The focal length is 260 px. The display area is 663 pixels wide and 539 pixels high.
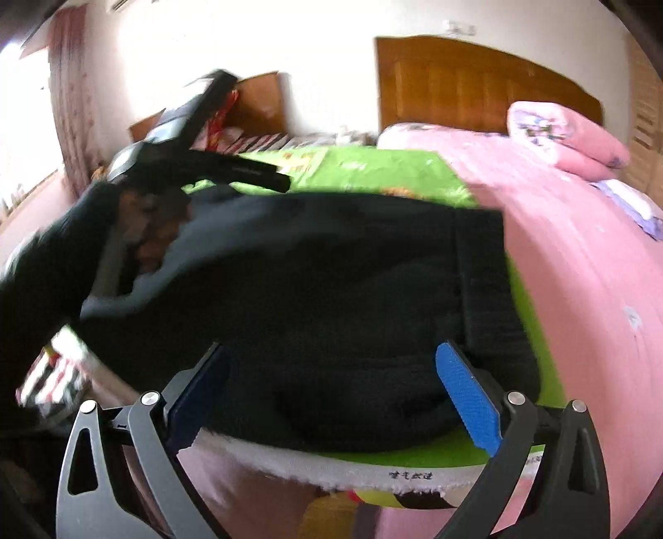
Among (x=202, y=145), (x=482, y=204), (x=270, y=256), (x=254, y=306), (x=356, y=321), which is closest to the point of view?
(x=356, y=321)

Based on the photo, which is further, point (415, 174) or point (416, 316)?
point (415, 174)

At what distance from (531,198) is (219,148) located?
1567 millimetres

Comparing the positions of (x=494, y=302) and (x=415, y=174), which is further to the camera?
(x=415, y=174)

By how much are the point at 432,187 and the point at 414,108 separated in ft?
4.01

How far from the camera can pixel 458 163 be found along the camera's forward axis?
703 mm

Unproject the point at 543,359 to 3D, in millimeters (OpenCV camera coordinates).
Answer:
(154, 61, 130)

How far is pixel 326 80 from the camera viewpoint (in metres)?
1.27

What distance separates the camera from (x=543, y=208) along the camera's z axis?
0.47 meters

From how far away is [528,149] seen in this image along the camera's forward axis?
900 mm

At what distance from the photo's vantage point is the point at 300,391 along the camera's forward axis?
0.12m

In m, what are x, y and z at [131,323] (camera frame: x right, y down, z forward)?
(-0.171, 0.041, 0.165)

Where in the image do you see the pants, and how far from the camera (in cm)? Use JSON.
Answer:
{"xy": [332, 270], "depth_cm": 18.0}

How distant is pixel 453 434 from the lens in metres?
0.11

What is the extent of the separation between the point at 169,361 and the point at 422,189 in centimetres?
36.0

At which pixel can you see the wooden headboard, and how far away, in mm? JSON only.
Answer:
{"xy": [477, 83], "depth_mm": 989}

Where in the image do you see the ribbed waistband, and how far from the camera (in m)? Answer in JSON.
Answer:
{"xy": [485, 282], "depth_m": 0.142}

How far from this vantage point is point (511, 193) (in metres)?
0.53

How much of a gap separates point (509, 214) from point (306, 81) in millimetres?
1486

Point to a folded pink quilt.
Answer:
[568, 141]

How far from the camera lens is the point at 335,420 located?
0.11m
